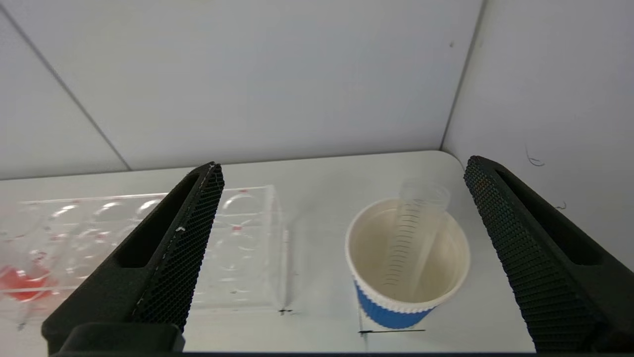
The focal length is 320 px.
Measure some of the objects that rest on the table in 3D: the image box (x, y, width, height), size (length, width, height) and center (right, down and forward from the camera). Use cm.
white paper cup: [345, 199, 125, 130]; [7.5, 6.9, 9.2]; [5.9, 7.4, 23.7] cm

